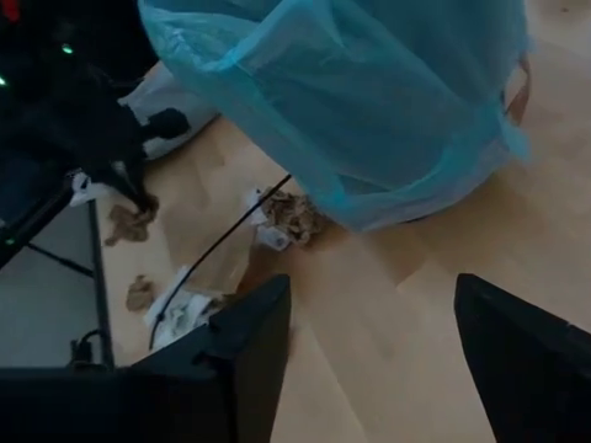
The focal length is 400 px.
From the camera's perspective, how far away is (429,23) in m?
0.203

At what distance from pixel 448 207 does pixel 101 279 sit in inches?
19.58

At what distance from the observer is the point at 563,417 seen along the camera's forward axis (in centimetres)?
5.8

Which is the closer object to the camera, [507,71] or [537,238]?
[507,71]

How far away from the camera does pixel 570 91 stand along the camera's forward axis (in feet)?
1.081

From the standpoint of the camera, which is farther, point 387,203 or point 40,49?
point 40,49

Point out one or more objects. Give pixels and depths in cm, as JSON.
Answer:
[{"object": "table", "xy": [358, 314], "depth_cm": 35.0}, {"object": "bin", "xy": [340, 100], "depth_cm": 20.1}]

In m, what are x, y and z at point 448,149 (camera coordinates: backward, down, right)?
(-0.249, -0.046, 0.099)

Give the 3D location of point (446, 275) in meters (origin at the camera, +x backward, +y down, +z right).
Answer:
(-0.321, 0.045, 0.126)

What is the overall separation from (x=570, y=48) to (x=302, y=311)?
354 mm

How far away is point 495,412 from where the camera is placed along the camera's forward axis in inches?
3.21

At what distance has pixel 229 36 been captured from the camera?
8.78 inches

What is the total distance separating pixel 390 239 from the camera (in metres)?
0.365

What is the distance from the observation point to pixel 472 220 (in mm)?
329

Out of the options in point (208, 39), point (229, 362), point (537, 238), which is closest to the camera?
point (229, 362)

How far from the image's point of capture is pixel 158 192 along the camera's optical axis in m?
0.621

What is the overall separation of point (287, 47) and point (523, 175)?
0.808 feet

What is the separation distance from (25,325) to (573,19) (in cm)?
235.4
